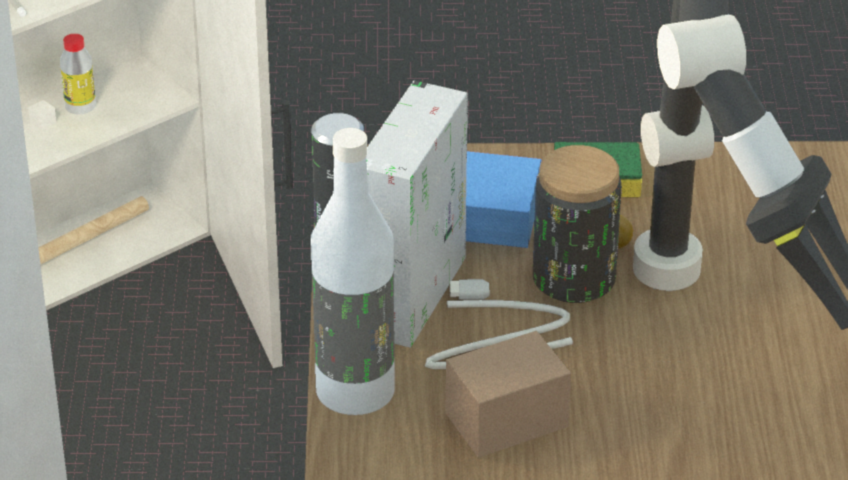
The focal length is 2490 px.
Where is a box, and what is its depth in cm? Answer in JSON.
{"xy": [500, 198], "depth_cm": 257.2}
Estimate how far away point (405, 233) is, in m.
2.37
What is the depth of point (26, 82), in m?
3.69
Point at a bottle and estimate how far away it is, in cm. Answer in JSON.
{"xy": [353, 289], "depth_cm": 228.8}
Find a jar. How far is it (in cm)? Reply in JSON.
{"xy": [576, 224], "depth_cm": 244.5}
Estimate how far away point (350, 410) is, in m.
2.38
